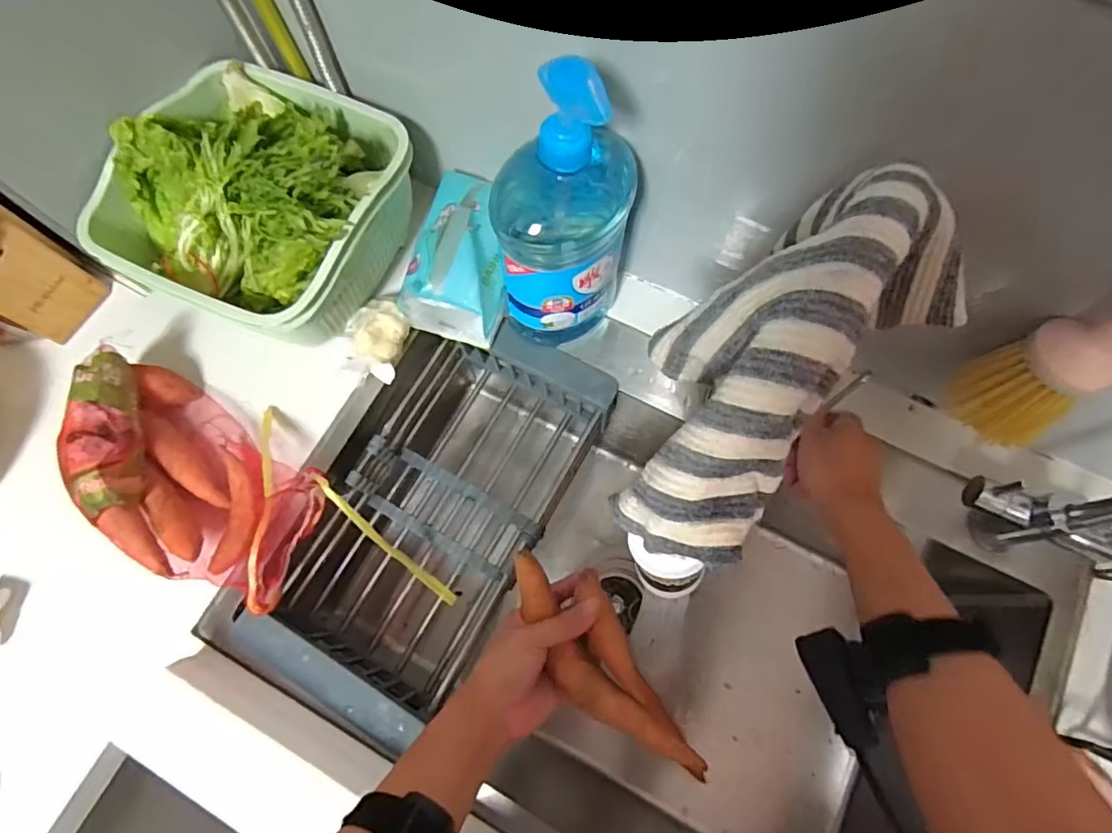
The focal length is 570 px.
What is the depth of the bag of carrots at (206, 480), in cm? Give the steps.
Endpoints: (73, 370), (309, 535)
Physical span ≈ 25.3 cm
Apparent span = √((309 − 73)² + (535 − 370)²) = 288 px
Depth = focal length × physical span / apparent span = 570 × 25.3 / 288 = 50.1 cm
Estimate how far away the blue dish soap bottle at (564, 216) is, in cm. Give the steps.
Endpoints: (592, 62), (531, 338)
Physical span ≈ 22.6 cm
Apparent span = √((592 − 531)² + (338 − 62)²) = 283 px
Depth = focal length × physical span / apparent span = 570 × 22.6 / 283 = 45.5 cm
